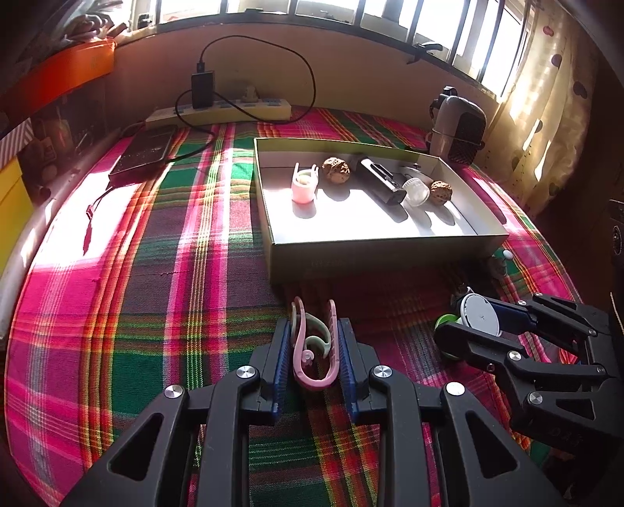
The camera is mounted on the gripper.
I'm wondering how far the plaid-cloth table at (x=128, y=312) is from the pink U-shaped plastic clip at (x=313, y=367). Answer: Around 0.122 metres, point to point.
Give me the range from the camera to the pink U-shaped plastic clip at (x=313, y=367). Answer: It's 0.120 metres away.
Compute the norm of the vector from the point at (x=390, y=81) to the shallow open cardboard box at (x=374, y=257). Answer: 0.528 metres
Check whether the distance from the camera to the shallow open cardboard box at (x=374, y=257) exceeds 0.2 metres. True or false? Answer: false
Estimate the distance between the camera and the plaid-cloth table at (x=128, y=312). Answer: I'd estimate 0.120 metres.
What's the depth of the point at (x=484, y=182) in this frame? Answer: About 0.378 metres from the camera.
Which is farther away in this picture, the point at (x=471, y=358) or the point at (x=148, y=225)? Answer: The point at (x=148, y=225) is further.
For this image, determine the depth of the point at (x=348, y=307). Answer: 0.150 metres, roughly.
